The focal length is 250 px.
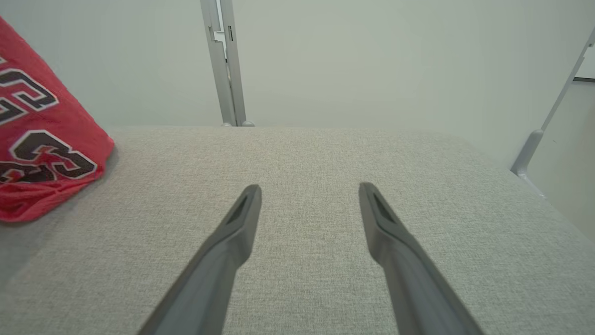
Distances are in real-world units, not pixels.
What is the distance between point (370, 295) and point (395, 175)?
0.170 metres

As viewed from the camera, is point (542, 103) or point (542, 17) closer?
point (542, 17)

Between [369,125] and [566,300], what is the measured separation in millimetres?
644

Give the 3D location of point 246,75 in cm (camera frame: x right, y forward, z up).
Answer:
(-14.5, 70.5, 26.3)

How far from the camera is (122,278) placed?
0.620 ft

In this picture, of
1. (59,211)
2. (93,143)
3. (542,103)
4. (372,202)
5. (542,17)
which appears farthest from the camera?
(542,103)

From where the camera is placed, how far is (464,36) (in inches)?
24.84

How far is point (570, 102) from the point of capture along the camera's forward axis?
2.372 ft

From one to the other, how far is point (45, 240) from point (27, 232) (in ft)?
0.096

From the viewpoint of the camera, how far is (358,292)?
184 millimetres

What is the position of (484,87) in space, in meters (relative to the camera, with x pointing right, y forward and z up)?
(0.551, 0.702, 0.236)

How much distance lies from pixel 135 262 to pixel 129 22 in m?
0.687

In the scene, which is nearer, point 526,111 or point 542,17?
point 542,17

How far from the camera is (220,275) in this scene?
69 millimetres

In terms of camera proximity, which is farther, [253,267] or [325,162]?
[325,162]

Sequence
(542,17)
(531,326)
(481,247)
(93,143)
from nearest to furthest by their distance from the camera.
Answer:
(531,326) < (481,247) < (93,143) < (542,17)

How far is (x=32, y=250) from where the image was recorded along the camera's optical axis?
20.7 centimetres

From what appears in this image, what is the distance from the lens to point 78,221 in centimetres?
23.4

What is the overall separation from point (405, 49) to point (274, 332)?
2.365 feet

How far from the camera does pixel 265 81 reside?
71.1cm

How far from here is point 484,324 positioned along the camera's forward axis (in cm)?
16.7

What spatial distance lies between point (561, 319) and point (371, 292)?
0.145 metres

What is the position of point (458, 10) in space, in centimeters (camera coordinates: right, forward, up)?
(40.7, 60.0, 39.6)
